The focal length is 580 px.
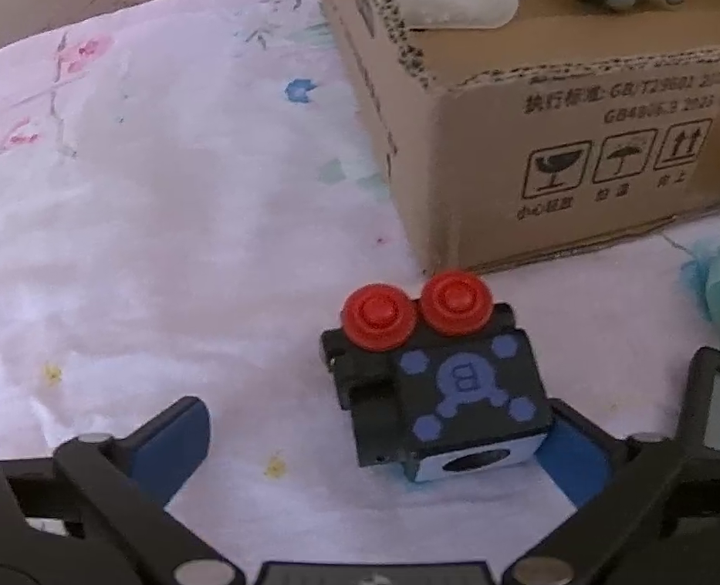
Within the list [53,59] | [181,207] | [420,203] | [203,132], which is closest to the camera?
[420,203]

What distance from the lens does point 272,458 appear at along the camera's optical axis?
0.152 m

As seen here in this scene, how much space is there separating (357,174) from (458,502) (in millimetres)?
125

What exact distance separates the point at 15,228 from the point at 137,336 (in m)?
0.088

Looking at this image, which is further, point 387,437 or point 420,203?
point 420,203

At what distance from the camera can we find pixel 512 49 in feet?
0.758

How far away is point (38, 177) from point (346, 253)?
14.7cm

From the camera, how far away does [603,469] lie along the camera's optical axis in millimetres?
106

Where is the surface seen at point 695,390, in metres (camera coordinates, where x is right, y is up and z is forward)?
(0.099, -0.030, 0.148)

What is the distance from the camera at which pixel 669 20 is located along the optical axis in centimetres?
25.1

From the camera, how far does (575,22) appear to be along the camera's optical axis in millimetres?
248

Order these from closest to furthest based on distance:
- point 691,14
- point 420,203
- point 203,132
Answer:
1. point 420,203
2. point 203,132
3. point 691,14

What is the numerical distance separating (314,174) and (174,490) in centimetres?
13.3

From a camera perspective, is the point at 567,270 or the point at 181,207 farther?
the point at 181,207

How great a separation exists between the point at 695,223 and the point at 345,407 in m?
0.151

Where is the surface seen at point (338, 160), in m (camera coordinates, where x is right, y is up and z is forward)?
(-0.009, 0.051, 0.219)

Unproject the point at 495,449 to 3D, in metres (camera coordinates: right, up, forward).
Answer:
(0.031, -0.037, 0.128)

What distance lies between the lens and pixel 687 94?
0.137 m

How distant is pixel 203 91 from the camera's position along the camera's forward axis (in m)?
0.251

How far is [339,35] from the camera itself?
238 millimetres

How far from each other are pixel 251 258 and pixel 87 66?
0.181 m

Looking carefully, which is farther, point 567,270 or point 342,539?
point 567,270

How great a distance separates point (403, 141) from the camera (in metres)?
0.158
